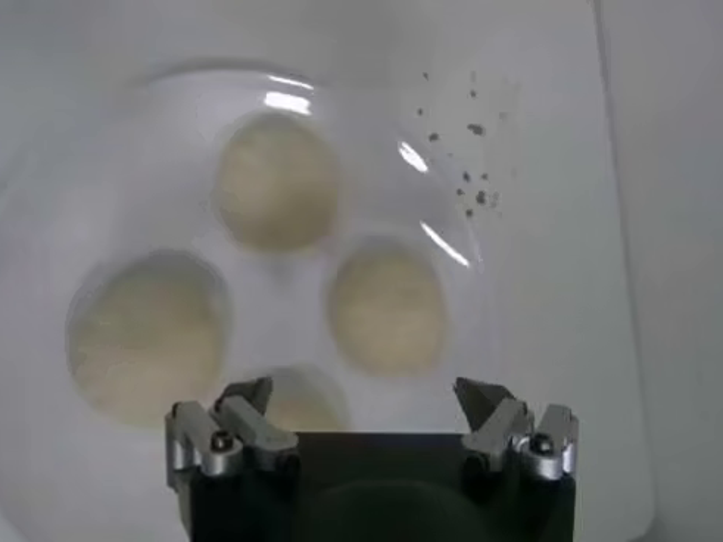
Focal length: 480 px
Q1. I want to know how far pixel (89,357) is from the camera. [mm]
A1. roughly 266 mm

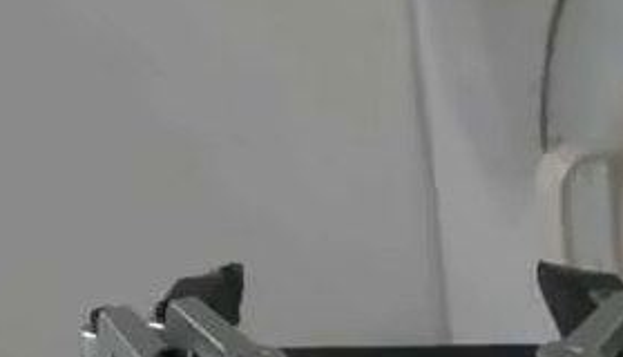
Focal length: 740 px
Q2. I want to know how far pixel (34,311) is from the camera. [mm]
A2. roughly 710 mm

